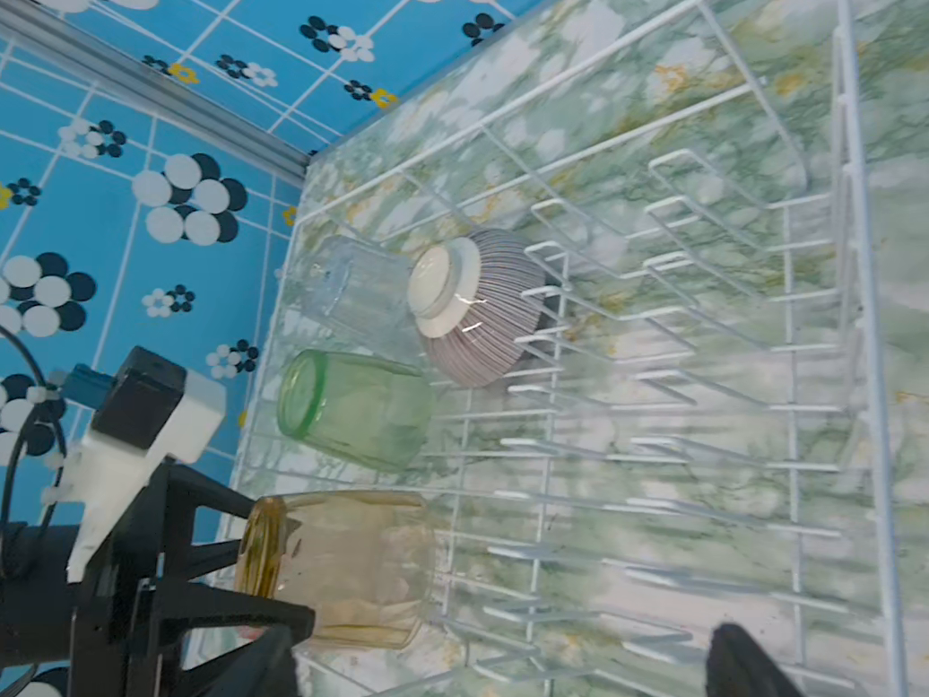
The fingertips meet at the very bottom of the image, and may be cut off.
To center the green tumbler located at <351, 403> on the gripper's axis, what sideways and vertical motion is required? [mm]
101 left / 159 down
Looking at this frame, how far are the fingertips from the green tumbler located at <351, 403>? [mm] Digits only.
351
